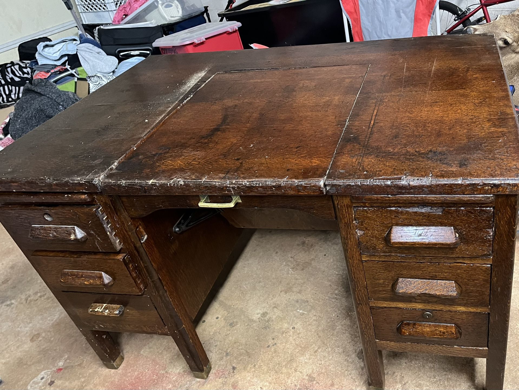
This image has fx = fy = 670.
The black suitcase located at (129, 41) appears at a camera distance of 479 cm.
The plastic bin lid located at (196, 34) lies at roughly 408 cm from the camera.
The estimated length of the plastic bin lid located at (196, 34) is 55 cm.
